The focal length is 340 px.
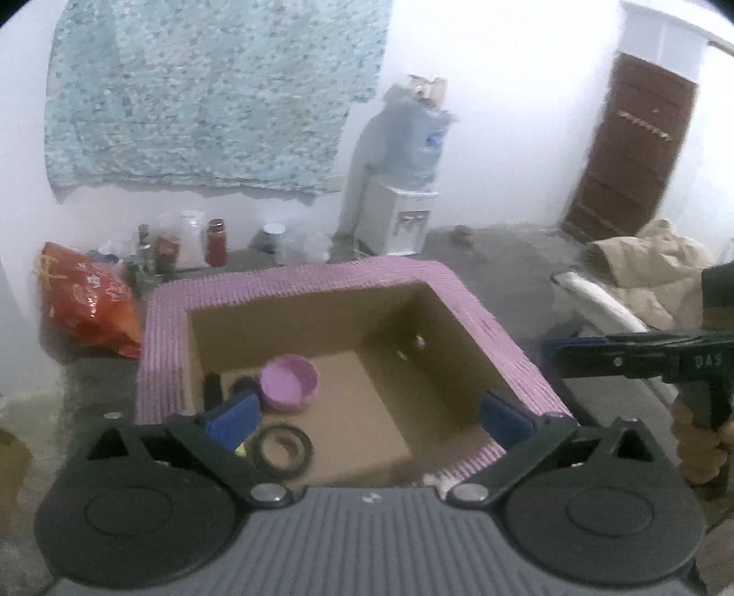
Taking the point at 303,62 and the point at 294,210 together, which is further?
the point at 294,210

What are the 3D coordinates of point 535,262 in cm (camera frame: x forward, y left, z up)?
(208.1, -107.8, 34.8)

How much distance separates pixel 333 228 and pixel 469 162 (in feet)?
2.997

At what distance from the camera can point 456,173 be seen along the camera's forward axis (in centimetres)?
186.0

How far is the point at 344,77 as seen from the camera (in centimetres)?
119.4

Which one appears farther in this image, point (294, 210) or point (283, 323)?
point (294, 210)

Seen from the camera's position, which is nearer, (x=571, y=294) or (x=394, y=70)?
(x=571, y=294)

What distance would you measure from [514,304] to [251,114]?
1502mm

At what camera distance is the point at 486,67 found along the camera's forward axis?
1.454 m

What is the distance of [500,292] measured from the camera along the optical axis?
5.601 ft

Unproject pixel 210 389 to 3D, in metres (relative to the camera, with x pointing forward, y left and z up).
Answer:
(0.373, 0.194, -0.090)

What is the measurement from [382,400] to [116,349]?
3.028 feet

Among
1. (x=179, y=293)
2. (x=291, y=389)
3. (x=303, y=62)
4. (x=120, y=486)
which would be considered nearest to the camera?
(x=120, y=486)

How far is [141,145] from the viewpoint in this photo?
37.92 inches

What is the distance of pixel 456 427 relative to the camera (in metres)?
0.415

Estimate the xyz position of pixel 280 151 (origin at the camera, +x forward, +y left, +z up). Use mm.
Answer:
(1306, 391, 694)

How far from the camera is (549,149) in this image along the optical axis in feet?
6.811

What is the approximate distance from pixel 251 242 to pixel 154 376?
4.205ft

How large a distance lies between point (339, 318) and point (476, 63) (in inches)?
69.79

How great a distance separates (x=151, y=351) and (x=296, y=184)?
121.9cm

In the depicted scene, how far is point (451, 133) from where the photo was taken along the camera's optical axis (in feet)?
5.447

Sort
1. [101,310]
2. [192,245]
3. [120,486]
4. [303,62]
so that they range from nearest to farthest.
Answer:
[120,486], [101,310], [303,62], [192,245]

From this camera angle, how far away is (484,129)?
173.1cm
